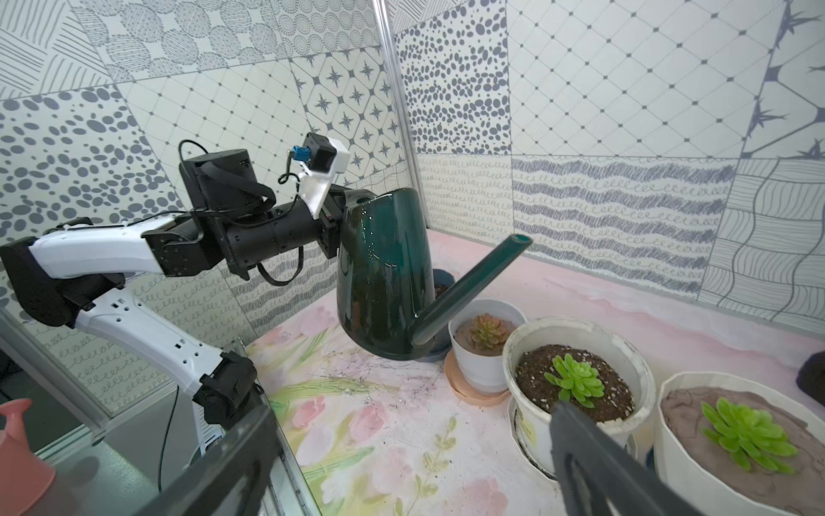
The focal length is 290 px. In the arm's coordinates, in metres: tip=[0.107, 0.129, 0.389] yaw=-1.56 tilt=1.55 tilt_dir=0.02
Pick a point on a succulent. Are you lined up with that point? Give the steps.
Succulent: at (749, 434)
Spot straight below the gripper: below the image
Offset right in the image ≈ 0.292 m
Offset up in the image ≈ 0.117 m
Image right, in the arm's axes = (cos(yaw), sin(yaw)) = (cos(-1.56), sin(-1.56)) = (0.011, -1.000)
Image up, in the arm's axes = (-sin(yaw), cos(yaw)) = (1.000, 0.011)
Move = offset right × image right + offset up × image up = 0.292 × (0.011, -1.000) + 0.117 × (1.000, 0.011) = (0.120, -0.291) m
Target = tip + move = (0.107, 0.129) + (0.120, -0.291) = (0.227, -0.162) m
Length of the move = √(0.120² + (-0.291)²) = 0.315 m
Lined up (within 0.02 m)? 0.315 ≥ 0.02, so no
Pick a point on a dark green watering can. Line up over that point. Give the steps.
Dark green watering can: at (391, 312)
Spot straight below the gripper: below the image
Offset right in the image ≈ -0.038 m
Offset up in the image ≈ 0.173 m
Image right, in the arm's axes = (cos(yaw), sin(yaw)) = (cos(-1.56), sin(-1.56)) = (0.011, -1.000)
Image up, in the arm's axes = (-sin(yaw), cos(yaw)) = (1.000, 0.011)
Move = offset right × image right + offset up × image up = -0.038 × (0.011, -1.000) + 0.173 × (1.000, 0.011) = (0.173, 0.040) m
Target = tip + move = (0.107, 0.129) + (0.173, 0.040) = (0.280, 0.169) m
Length of the move = √(0.173² + 0.040²) = 0.178 m
Lined up before moving (within 0.02 m)? 0.178 ≥ 0.02, so no
